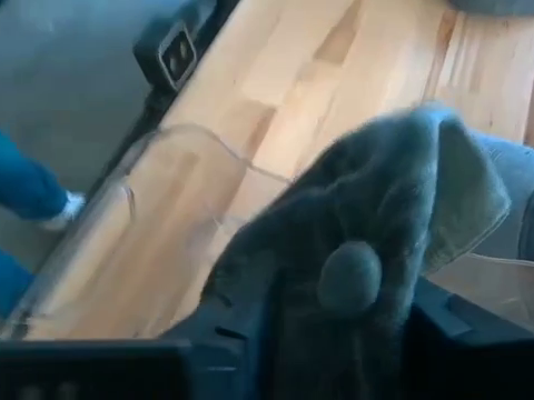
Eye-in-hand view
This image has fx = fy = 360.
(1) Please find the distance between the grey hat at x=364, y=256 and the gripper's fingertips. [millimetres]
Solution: I estimate 31 mm.
